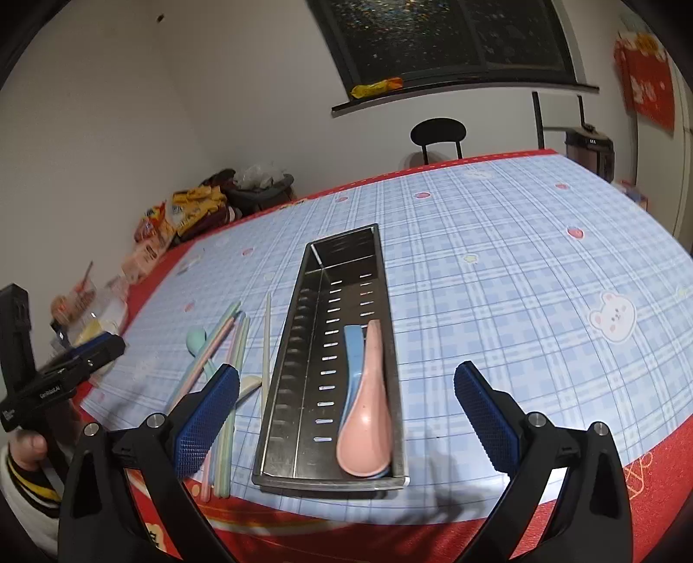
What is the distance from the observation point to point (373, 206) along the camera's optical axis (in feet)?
1.538

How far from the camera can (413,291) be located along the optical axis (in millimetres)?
272

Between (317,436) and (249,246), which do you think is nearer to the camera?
(317,436)

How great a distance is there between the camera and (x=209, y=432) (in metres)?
0.074

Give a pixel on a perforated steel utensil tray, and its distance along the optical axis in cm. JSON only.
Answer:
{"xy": [277, 381], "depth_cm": 18.9}

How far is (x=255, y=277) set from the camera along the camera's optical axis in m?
0.414

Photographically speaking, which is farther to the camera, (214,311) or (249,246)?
(249,246)

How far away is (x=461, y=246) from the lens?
30.0cm

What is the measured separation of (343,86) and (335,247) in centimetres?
111.6

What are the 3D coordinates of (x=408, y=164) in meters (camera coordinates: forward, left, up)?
(1.213, -0.318, 0.622)

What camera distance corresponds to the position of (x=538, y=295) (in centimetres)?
20.6

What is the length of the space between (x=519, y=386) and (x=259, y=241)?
1.686 ft

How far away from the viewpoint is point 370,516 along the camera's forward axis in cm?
12.5

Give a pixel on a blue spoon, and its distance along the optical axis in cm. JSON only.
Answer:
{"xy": [353, 347], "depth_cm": 21.9}

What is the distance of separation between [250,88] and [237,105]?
115 mm

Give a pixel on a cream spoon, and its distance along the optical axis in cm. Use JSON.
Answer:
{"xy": [249, 383], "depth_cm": 23.7}

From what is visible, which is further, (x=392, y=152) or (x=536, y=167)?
(x=392, y=152)

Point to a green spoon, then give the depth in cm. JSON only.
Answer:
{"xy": [196, 340], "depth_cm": 31.1}

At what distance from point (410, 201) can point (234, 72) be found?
4.215 ft

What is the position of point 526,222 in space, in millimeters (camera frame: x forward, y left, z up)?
(289, -242, 87)

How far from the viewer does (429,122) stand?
91.2 cm

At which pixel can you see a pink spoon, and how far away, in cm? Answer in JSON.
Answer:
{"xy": [368, 416], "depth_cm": 16.8}
